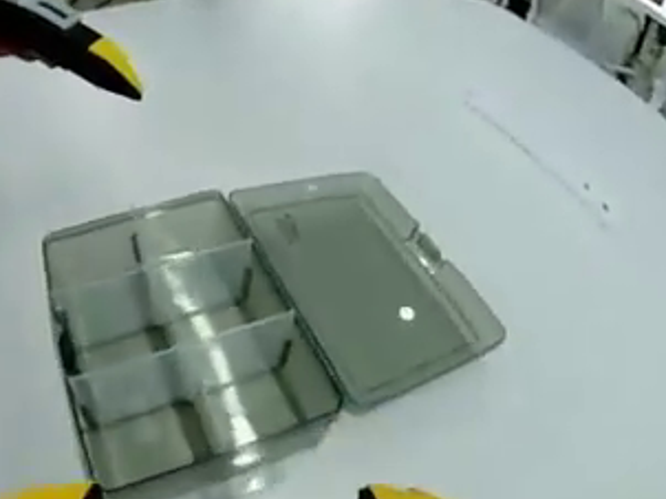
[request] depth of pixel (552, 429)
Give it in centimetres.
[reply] 25.8 centimetres
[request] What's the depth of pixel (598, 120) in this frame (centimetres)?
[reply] 64.5 centimetres
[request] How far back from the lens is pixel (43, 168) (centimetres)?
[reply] 34.2 centimetres
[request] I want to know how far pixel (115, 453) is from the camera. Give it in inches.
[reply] 7.8 inches
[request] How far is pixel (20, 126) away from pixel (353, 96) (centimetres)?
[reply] 35.9 centimetres
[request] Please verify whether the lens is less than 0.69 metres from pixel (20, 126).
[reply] Yep
